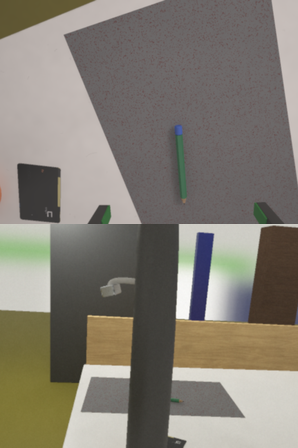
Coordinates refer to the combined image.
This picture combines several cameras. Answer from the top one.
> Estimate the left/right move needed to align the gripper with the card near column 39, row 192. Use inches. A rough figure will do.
7 inches left
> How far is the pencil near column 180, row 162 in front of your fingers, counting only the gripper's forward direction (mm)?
approximately 114 millimetres
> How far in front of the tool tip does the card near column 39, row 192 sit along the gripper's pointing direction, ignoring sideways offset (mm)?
approximately 117 millimetres
